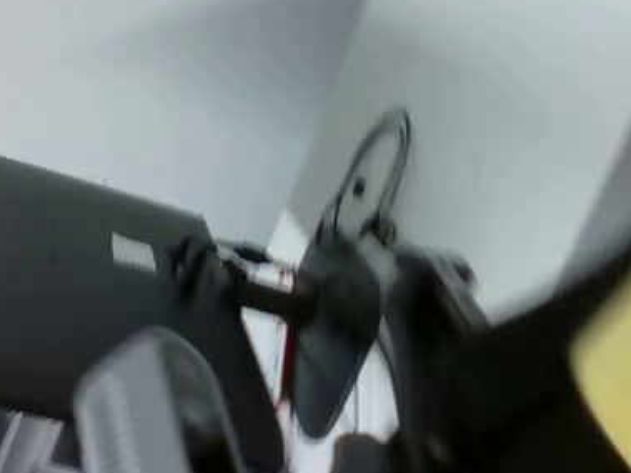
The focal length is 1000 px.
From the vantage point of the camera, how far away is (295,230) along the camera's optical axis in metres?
1.129

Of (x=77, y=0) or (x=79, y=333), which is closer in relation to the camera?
(x=79, y=333)

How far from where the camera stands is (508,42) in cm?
78.6

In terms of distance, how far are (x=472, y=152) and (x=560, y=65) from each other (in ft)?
0.367

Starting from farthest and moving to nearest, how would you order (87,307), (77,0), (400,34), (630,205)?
(77,0) > (400,34) > (87,307) > (630,205)

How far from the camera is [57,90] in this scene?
1.285m

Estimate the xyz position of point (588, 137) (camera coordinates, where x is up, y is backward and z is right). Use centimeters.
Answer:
(6.3, -65.1, 17.4)

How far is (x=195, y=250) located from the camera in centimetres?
90.9

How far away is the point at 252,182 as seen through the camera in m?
1.405

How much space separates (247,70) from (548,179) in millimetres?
722

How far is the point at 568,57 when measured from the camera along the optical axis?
0.701 meters

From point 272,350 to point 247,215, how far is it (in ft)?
1.393

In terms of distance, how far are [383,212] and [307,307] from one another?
0.117 metres

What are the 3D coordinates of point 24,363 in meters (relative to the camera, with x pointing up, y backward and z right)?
(-0.089, -0.695, -0.203)

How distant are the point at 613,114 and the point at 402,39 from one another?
39.2 centimetres

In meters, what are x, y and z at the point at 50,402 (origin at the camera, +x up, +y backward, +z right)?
(-0.112, -0.672, -0.178)

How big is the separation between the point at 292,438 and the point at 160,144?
0.524 meters

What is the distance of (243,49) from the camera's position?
4.337ft

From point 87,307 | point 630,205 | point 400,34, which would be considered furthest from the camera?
point 400,34

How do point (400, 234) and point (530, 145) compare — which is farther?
point (400, 234)

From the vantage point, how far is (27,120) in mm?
1293

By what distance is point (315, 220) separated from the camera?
108.1cm
